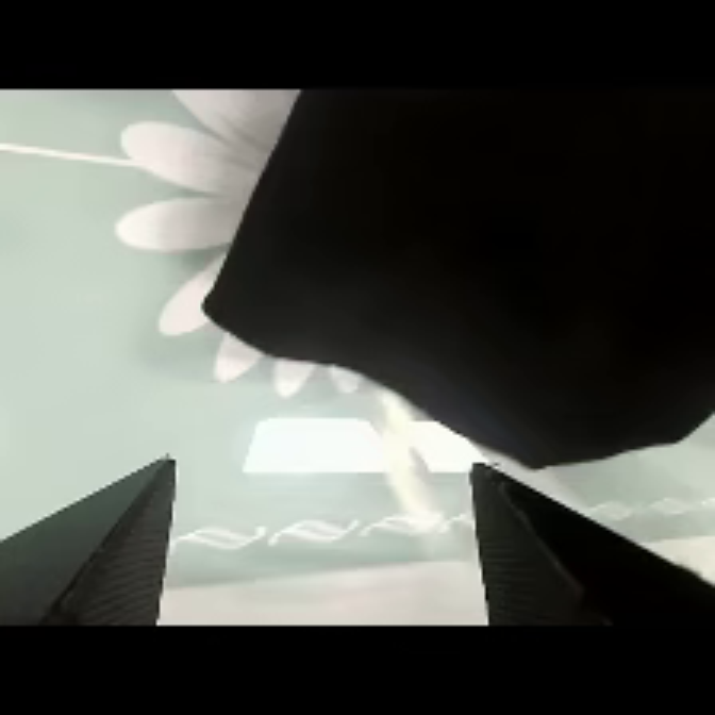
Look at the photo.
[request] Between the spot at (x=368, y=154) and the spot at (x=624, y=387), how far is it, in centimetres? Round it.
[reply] about 14 centimetres
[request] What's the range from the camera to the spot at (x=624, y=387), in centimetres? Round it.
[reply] about 28 centimetres
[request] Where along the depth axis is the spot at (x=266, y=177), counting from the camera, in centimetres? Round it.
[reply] about 20 centimetres
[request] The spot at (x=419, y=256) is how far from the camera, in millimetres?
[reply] about 219 millimetres
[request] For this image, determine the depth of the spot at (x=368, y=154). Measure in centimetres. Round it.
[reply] about 20 centimetres
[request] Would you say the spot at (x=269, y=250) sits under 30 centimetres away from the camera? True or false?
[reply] true
